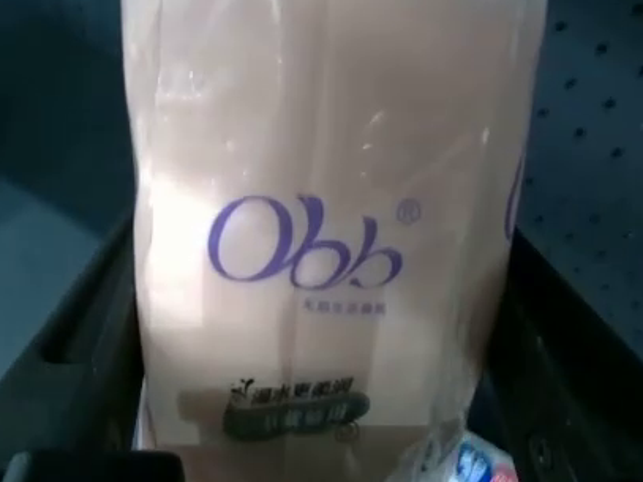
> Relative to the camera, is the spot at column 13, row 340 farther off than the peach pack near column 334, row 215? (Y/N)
Y
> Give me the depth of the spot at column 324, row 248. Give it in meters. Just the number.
0.076
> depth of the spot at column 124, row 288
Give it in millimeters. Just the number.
86
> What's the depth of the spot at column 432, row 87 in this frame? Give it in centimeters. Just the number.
7.2
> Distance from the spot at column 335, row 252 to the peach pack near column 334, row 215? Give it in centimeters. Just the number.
0.6
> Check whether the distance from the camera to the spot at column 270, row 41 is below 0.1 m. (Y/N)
Y
